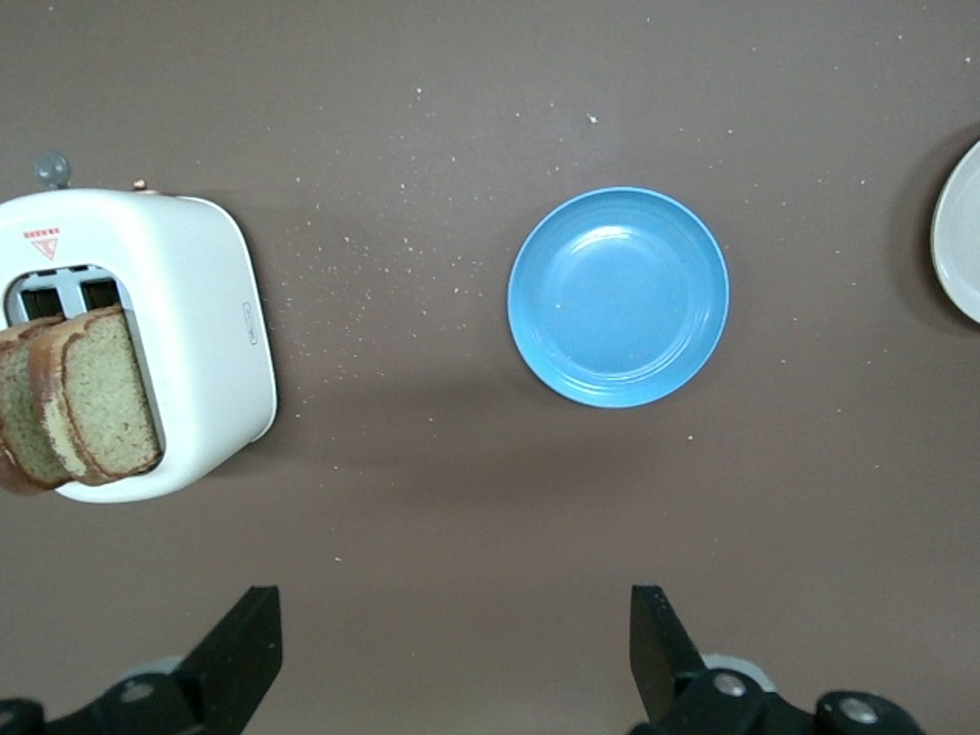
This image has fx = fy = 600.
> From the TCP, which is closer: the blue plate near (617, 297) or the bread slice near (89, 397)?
The bread slice
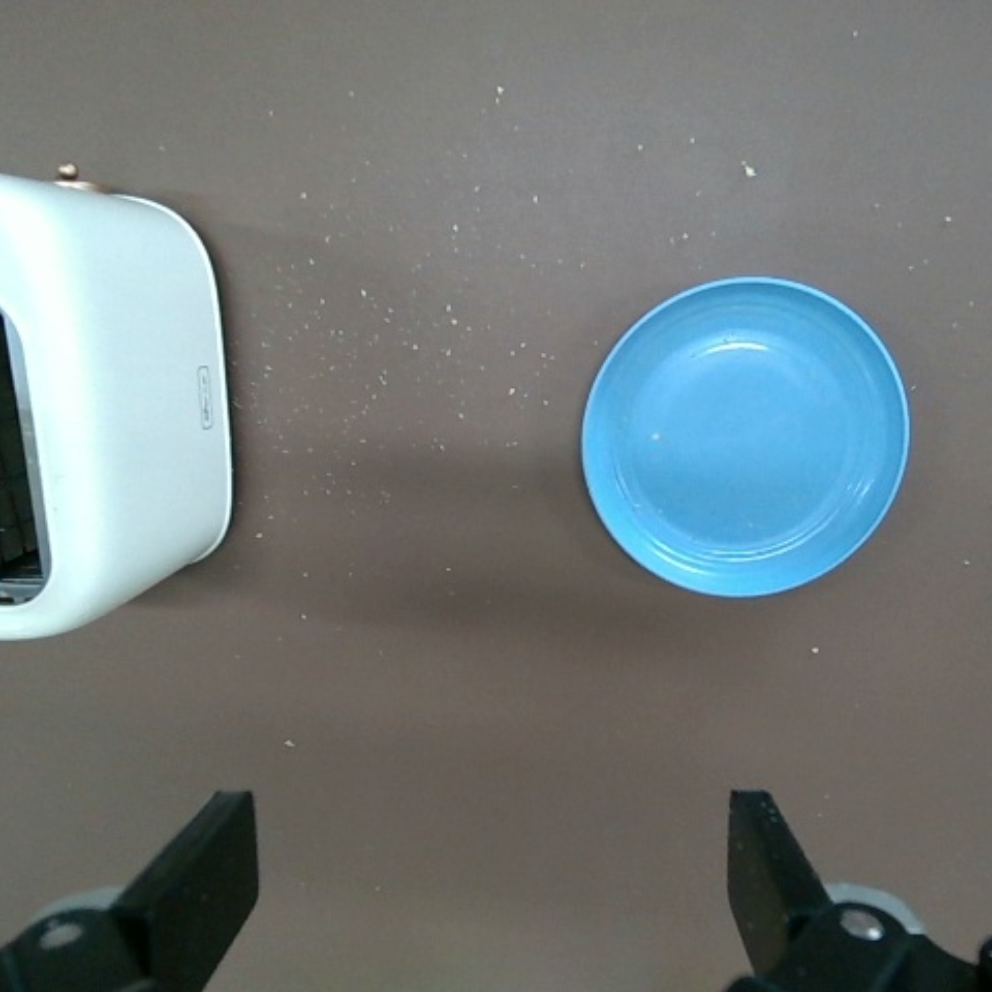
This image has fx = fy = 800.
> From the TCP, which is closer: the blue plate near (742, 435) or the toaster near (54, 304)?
The toaster
